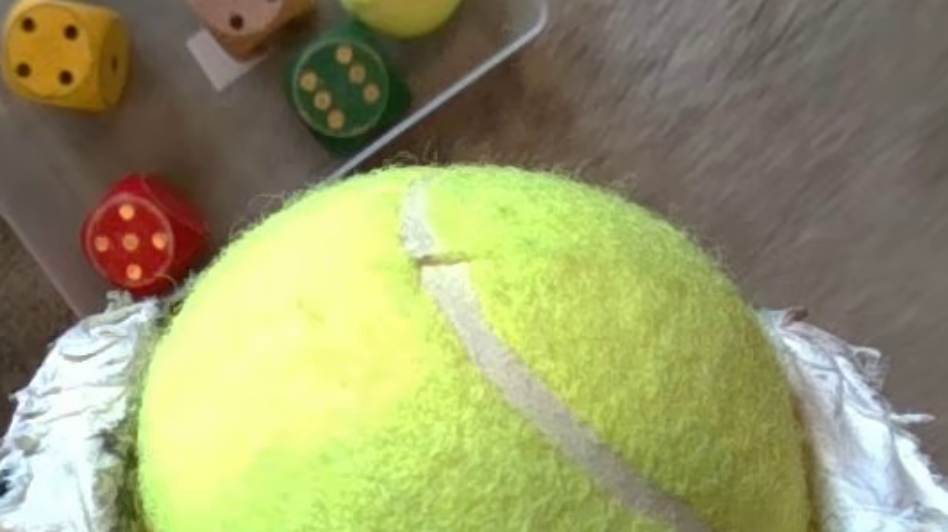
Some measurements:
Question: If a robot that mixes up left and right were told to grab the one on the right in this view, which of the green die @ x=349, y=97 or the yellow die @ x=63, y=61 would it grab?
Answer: The yellow die.

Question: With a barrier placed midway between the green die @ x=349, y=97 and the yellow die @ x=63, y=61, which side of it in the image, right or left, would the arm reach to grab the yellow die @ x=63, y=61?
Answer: Left.

